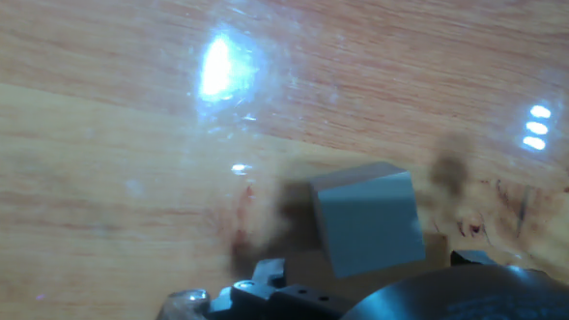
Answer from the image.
So how far away from us is the surface at <211, 64> in this picture? Tell me briefly. It's 0.321 m away.
Guess how far the surface at <104, 112> is from the lens. Tell me briefly. Its depth is about 0.319 m.
Let me know the depth of the surface at <516, 236>. Tell me briefly. Close to 0.348 m.
Is the surface at <189, 216> in excess of 0.1 m from the lens? True or false? True.
Quick one: depth of the surface at <530, 119>? Tell me briefly. Approximately 0.339 m.
